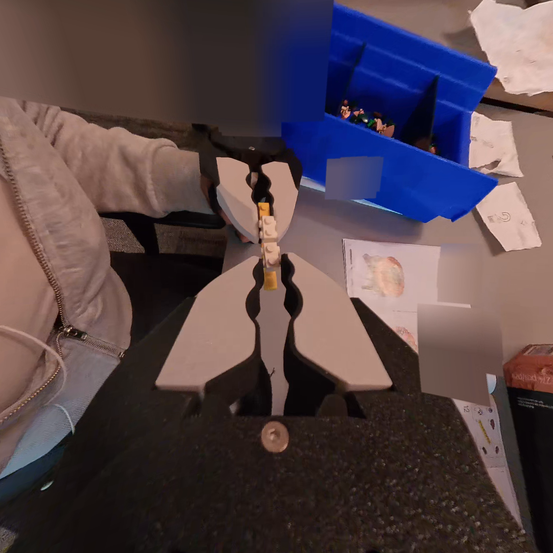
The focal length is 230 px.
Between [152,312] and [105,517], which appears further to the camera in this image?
[152,312]

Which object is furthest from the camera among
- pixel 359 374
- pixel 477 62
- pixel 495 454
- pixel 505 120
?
pixel 505 120

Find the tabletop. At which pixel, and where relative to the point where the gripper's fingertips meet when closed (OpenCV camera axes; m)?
(323, 221), offset (0.068, -0.067, 0.185)

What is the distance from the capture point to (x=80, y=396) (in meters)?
0.235

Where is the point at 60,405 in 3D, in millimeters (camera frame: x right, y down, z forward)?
(-205, 122, 220)

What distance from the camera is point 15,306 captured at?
0.524 feet

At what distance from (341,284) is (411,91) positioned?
331 mm

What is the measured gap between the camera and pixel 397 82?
14.18 inches

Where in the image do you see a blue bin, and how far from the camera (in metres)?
(419, 125), 0.338 metres

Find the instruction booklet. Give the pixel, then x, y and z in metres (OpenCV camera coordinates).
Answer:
(389, 269), at (0.155, -0.010, 0.318)

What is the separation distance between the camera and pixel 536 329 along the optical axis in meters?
0.319

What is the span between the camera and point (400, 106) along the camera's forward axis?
38.4 centimetres

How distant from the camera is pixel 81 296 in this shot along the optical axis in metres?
0.219

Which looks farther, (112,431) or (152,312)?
(152,312)

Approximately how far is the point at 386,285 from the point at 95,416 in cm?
31.8

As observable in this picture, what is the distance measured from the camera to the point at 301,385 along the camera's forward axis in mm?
73

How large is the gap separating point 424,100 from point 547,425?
0.447 meters

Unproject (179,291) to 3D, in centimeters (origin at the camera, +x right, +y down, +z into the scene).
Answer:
(-16.1, 2.5, 38.7)

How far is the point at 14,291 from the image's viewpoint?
0.159 m

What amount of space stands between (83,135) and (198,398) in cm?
34.8
